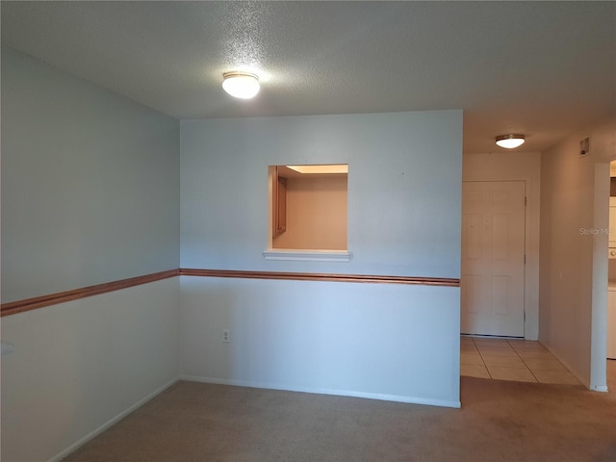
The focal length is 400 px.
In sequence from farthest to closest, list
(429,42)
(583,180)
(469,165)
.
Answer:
(469,165), (583,180), (429,42)

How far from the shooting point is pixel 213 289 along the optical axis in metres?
3.60

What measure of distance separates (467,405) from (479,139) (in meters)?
2.62

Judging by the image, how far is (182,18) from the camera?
1.73 metres

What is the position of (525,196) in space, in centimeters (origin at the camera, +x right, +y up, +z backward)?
(273, 43, -500)

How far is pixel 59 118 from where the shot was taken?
7.75ft

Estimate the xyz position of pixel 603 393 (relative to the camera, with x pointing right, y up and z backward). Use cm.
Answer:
(254, -140, -342)

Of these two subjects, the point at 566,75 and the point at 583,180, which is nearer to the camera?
the point at 566,75

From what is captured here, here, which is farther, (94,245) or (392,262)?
(392,262)

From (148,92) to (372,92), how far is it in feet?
5.16

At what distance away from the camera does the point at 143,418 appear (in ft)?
9.62

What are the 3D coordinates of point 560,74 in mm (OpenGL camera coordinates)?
(1485, 919, -2334)

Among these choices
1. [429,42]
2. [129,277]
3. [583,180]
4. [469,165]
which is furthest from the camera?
[469,165]

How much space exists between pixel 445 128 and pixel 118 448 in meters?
3.25

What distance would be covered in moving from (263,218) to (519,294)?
3595 millimetres

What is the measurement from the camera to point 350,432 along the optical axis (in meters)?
2.76

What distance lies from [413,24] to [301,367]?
108 inches

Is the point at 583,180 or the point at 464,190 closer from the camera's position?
the point at 583,180

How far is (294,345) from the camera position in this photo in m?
3.45

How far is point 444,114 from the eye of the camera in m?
3.16

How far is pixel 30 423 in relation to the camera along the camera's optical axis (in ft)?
7.22

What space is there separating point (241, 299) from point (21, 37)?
238cm

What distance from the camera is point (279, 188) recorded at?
16.7 feet
